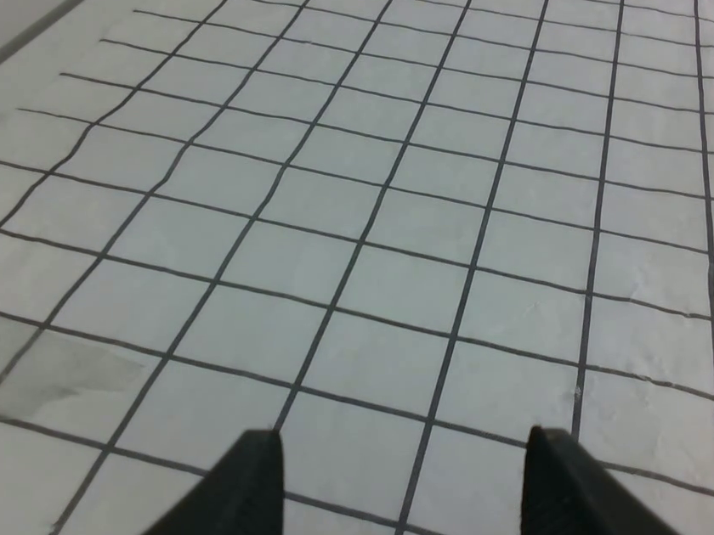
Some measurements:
the point at (711, 233) z-depth (metres): 0.336
the point at (204, 361) or the point at (549, 159) farther away: point at (549, 159)
deeper object, the point at (483, 261) vs the point at (404, 475): point at (483, 261)
